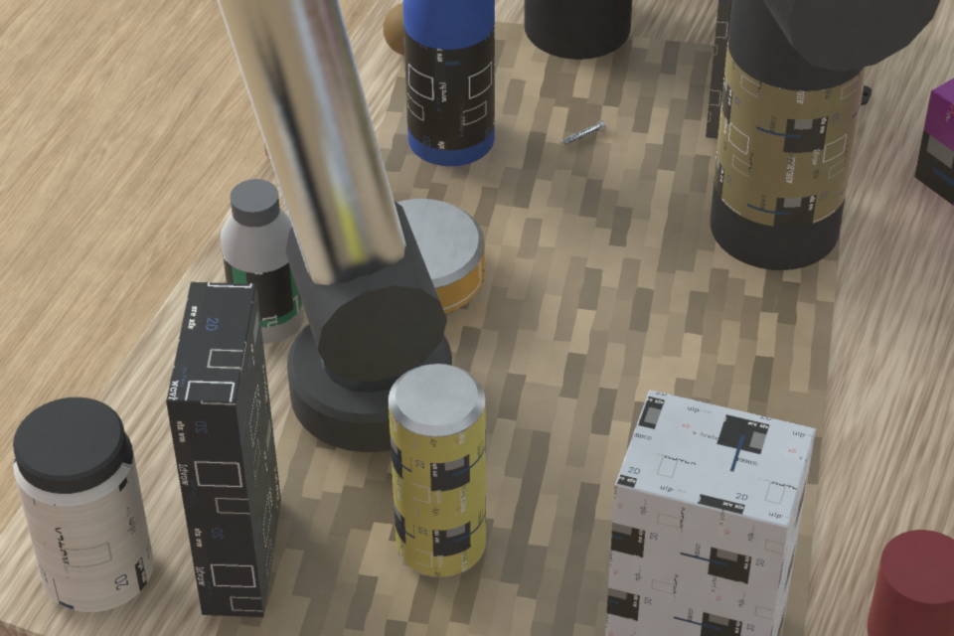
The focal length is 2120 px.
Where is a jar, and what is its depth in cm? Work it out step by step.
Pixel: (82, 504)
Opposite edges: (26, 518), (140, 489)
Span in the image = sqrt((140 - 26)^2 + (518 - 489)^2) = 118 px
True span: about 6.4 cm
Distance from the camera = focal length * true span / span in the image = 2120 * 6.4 / 118 = 115.0 cm
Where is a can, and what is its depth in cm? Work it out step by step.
Pixel: (438, 469)
Opposite edges: (393, 470), (485, 470)
Span in the image = 485 - 393 = 92 px
True span: about 5.2 cm
Distance from the camera = focal length * true span / span in the image = 2120 * 5.2 / 92 = 119.8 cm
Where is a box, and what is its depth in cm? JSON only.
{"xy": [226, 447], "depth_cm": 110.8}
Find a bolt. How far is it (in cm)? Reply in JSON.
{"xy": [584, 133], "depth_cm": 149.9}
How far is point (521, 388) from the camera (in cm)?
133.9
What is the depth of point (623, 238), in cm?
143.2
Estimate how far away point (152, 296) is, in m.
2.586
